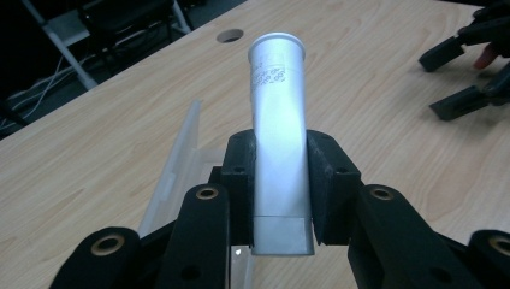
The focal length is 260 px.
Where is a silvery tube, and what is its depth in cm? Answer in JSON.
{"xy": [277, 113], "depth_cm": 10.3}
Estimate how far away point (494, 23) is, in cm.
24.8
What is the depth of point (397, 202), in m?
0.07
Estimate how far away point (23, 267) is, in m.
0.24
